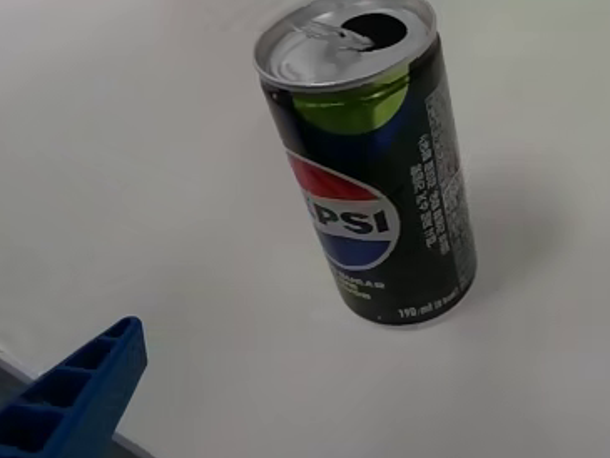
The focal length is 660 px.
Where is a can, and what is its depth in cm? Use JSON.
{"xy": [365, 111], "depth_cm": 16.7}
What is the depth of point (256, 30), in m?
0.42
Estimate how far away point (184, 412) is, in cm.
21.4
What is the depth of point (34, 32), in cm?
49.3
